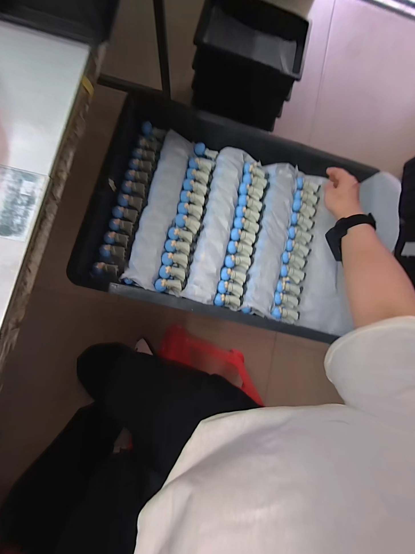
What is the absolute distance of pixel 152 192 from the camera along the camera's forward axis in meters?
0.43

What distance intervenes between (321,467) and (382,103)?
2.12 m

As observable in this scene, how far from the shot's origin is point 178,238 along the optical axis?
1.452 ft

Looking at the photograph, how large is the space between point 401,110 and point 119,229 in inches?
76.29

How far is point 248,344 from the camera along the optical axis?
1.04m

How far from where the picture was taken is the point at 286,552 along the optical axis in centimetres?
13.2

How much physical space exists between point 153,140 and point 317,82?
1.36 metres

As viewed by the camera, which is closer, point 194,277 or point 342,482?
point 342,482

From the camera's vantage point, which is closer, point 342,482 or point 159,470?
point 342,482

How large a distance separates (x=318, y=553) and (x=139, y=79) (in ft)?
4.98

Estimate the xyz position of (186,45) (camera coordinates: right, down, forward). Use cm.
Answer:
(-10.9, -119.8, 103.8)

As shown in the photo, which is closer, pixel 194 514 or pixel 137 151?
pixel 194 514

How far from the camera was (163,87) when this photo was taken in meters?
0.87

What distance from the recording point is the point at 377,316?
0.881 feet

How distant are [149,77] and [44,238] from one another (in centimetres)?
124.5

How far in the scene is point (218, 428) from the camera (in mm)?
289

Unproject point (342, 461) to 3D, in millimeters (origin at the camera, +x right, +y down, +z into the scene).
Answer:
(99, 134, 146)

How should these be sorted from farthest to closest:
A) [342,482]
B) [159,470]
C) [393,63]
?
[393,63], [159,470], [342,482]

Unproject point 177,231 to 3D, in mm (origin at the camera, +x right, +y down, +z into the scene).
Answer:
(-65, -98, 436)

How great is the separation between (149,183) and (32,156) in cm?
23.0

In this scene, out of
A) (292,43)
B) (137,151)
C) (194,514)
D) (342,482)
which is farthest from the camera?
(292,43)

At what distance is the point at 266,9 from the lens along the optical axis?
842 mm

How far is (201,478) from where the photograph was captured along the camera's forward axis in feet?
0.68
